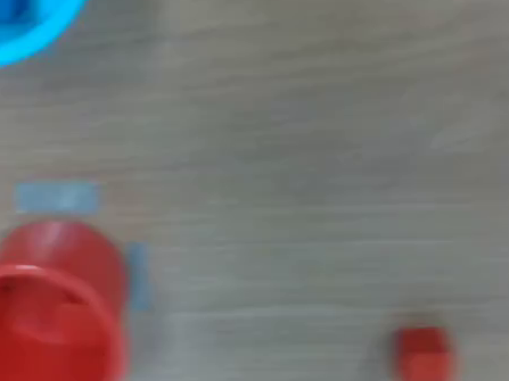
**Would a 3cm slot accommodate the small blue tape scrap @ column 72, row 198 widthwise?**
Yes.

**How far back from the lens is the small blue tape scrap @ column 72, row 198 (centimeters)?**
37.6

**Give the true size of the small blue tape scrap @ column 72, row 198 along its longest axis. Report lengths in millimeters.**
46

